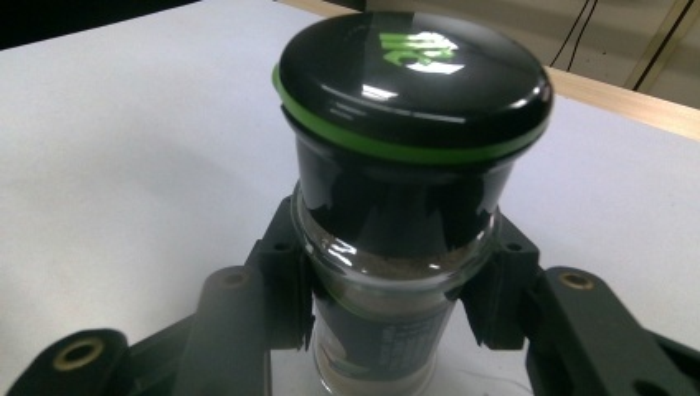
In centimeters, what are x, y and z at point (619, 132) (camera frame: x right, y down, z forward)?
(17.7, -4.2, 23.3)

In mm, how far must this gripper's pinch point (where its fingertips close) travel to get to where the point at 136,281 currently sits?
106

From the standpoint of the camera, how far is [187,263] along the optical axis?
154 millimetres

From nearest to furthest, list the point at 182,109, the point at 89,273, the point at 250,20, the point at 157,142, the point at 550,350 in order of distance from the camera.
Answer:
the point at 550,350 → the point at 89,273 → the point at 157,142 → the point at 182,109 → the point at 250,20

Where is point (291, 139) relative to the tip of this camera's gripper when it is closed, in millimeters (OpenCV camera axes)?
(-45, -42, 109)

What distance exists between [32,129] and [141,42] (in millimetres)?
143

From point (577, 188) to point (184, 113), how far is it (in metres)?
0.245

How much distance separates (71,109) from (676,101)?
148.7 centimetres

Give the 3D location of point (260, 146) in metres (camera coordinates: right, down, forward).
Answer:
(-0.054, -0.031, 0.216)

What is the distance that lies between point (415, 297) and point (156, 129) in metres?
0.218

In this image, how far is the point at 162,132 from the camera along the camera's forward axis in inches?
8.81

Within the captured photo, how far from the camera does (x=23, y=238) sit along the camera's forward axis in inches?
6.38

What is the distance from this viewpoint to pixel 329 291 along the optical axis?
73 millimetres

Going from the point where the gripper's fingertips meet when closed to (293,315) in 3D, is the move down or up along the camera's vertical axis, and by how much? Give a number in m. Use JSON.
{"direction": "down", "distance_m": 0.018}

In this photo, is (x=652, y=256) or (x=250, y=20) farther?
(x=250, y=20)

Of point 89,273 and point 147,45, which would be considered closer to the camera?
point 89,273

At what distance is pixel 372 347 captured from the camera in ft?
0.254

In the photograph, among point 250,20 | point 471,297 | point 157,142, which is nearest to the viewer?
point 471,297

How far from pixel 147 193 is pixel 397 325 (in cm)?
16.2

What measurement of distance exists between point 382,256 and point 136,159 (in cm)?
19.4

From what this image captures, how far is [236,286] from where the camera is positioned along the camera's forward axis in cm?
6.6

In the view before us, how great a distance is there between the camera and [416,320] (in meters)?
0.072

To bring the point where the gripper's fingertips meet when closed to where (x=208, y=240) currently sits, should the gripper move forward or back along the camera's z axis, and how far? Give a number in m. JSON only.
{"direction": "forward", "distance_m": 0.051}

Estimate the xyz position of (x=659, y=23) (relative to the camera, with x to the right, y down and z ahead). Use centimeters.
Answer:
(88.2, -49.4, 101.6)

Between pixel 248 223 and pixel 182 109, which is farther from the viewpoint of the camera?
pixel 182 109

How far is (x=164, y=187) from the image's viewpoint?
0.188m

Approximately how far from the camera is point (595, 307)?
0.197ft
